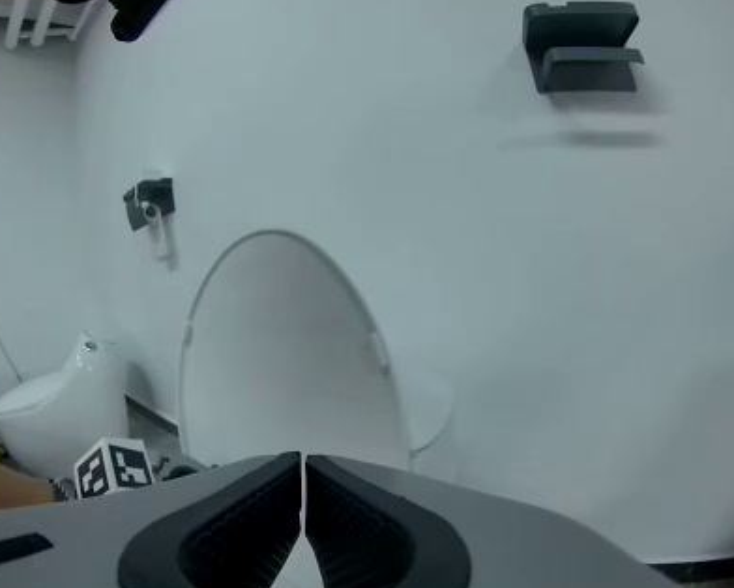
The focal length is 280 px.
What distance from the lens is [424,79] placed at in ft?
1.440

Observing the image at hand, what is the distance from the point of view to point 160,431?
1082 mm

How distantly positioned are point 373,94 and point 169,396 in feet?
4.369

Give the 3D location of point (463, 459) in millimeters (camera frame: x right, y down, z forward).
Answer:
(213, 338, 538)

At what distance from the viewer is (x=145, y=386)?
44.20 inches

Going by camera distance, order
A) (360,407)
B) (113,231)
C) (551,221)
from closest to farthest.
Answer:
1. (360,407)
2. (551,221)
3. (113,231)

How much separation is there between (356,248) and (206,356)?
13.24 inches

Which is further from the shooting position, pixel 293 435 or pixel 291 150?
pixel 291 150

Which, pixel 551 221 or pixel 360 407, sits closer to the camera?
pixel 360 407

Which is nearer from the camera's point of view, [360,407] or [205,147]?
[360,407]

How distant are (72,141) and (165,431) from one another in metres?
1.794

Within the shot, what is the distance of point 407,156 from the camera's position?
480mm

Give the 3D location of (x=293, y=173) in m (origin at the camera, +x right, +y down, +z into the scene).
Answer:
(-0.149, -0.260, 0.568)

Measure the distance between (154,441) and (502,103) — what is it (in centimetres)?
171.5

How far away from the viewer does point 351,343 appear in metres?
0.262

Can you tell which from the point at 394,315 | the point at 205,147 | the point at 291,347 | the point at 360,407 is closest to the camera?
the point at 360,407

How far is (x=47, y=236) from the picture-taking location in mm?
930

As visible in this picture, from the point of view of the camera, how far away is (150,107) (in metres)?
0.712

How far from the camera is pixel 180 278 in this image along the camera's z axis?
31.51 inches

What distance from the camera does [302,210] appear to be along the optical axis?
578 millimetres

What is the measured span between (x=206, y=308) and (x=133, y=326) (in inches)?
43.18

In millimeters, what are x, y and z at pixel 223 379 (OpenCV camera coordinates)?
(-199, 120, 352)

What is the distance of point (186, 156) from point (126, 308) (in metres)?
0.835
